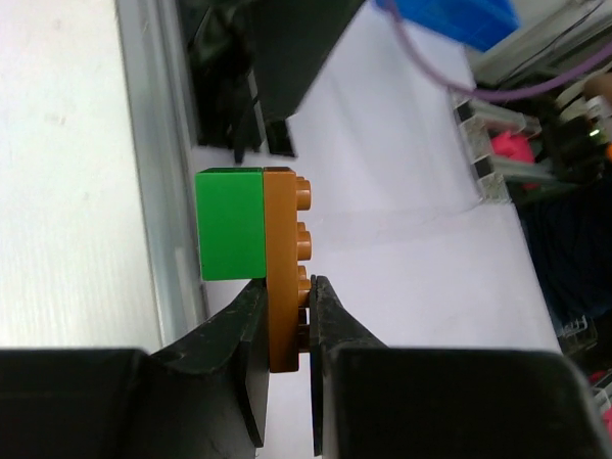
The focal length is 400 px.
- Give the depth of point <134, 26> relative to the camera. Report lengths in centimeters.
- 39 centimeters
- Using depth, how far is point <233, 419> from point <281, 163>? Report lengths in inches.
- 15 inches
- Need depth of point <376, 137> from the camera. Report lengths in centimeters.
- 56 centimeters
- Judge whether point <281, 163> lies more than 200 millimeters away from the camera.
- yes
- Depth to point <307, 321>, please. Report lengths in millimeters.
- 129 millimeters
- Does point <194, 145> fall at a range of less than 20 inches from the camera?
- yes
